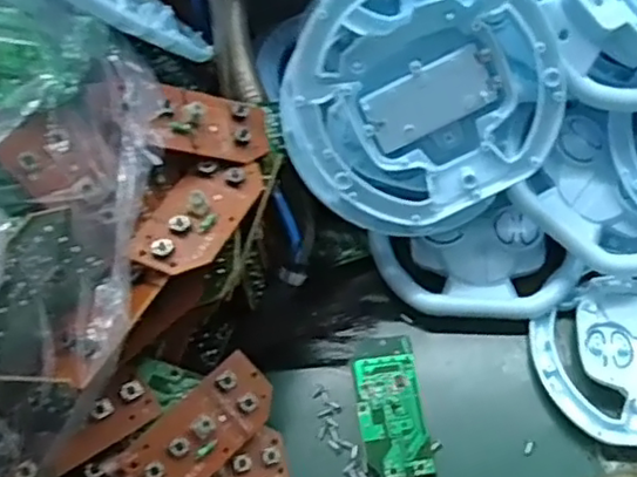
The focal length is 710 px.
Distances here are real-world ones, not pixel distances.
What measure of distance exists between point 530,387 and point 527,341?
0.068 ft

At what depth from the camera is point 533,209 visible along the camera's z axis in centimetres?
30.9

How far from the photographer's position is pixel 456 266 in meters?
0.328

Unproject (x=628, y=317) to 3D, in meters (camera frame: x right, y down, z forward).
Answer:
(0.143, 0.036, 0.313)

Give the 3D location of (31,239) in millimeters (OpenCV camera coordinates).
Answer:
(-91, 1, 244)

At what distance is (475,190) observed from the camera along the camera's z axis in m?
0.294

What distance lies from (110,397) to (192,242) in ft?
0.216

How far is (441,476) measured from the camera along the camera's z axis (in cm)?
28.9

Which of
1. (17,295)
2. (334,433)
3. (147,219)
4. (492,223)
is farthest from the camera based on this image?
(492,223)

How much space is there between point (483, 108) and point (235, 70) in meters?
0.111

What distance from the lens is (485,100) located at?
0.937ft

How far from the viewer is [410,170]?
297mm

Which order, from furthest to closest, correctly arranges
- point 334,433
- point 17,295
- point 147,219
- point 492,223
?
point 492,223 → point 334,433 → point 147,219 → point 17,295

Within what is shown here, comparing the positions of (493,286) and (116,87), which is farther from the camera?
(493,286)

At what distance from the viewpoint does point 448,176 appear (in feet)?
0.981

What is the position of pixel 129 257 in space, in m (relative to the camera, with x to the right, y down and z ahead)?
(-0.064, 0.007, 0.256)

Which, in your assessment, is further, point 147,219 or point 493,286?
point 493,286

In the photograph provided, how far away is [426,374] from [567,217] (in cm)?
9.5

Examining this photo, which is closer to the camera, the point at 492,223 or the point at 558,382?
the point at 558,382

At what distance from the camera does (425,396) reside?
0.307m

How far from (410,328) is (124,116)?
15.1cm

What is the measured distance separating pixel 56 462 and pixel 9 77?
131 mm

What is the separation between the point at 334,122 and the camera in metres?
0.305
